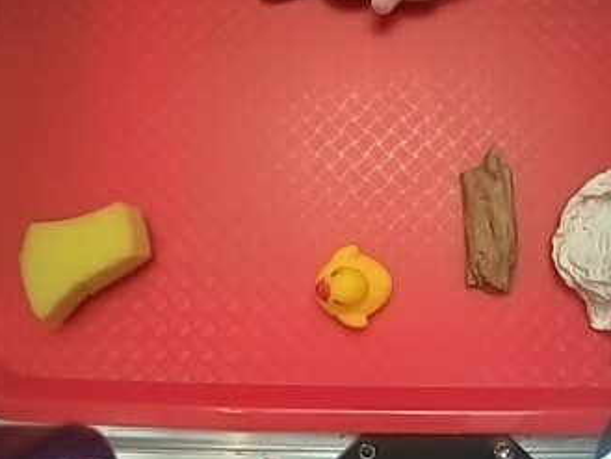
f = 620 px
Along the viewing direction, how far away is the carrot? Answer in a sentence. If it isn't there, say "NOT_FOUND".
NOT_FOUND
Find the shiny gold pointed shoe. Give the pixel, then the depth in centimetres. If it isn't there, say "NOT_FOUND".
NOT_FOUND
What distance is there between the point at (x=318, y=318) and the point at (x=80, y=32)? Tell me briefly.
approx 20.0 cm
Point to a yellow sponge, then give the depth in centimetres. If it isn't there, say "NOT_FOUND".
(x=82, y=261), 30.7 cm
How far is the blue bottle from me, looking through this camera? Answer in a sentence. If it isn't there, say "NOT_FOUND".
NOT_FOUND
